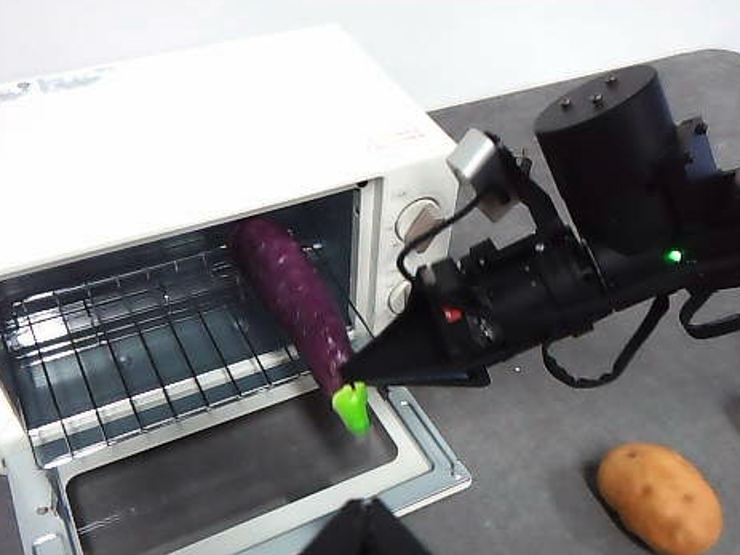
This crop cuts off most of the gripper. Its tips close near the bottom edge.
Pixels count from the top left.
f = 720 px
- Where's the dark purple oblong eggplant relative to the claw, left or right?
= left
- displacement to the open cream-white toaster oven, fingertip origin, gripper axes
(Unit: m) Count left and down and forward as positive.
= [+0.155, -0.041, +0.392]
- how far till the fingertips are even with the dark purple oblong eggplant
(Unit: m)
= 0.391
